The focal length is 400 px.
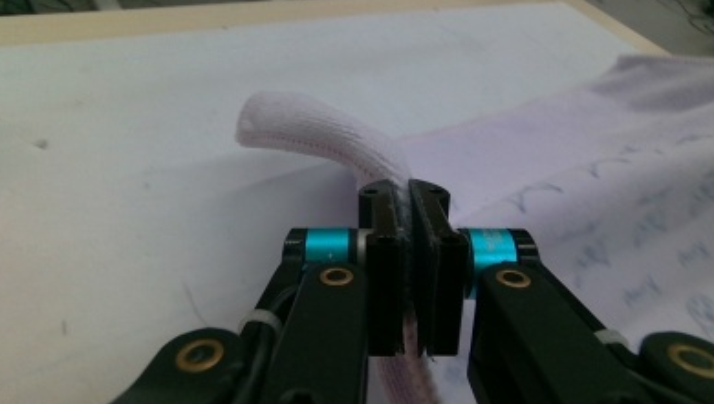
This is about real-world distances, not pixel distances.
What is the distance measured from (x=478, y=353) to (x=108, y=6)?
1608 millimetres

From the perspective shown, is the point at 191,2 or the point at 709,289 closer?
the point at 709,289

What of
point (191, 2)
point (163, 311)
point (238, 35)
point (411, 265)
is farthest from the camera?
point (191, 2)

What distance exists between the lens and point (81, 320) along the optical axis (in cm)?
14.7

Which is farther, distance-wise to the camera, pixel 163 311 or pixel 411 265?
pixel 163 311

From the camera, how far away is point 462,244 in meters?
0.079

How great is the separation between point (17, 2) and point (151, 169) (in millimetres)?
1442

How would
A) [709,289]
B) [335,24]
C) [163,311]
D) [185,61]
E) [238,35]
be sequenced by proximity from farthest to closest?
[335,24] > [238,35] > [185,61] > [709,289] > [163,311]

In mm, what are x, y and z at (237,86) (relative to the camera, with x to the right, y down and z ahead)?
(-76, -73, 249)

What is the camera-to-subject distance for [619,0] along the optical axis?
8.040 ft

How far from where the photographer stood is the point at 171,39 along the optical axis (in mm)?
269

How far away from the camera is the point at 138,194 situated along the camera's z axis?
0.186 m

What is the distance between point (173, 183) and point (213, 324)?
76 millimetres

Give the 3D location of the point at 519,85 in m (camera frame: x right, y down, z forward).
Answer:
(0.131, -0.095, 0.316)

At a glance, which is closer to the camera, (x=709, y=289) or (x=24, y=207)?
(x=24, y=207)

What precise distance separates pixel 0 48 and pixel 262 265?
215 mm

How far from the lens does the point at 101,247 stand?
0.546 feet

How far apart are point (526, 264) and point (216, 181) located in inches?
6.31

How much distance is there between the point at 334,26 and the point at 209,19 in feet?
0.317

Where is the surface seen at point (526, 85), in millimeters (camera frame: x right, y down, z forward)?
(138, -95, 318)

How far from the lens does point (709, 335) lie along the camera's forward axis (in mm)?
186

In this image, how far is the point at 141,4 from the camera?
1412 millimetres

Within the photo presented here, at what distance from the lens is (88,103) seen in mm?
217
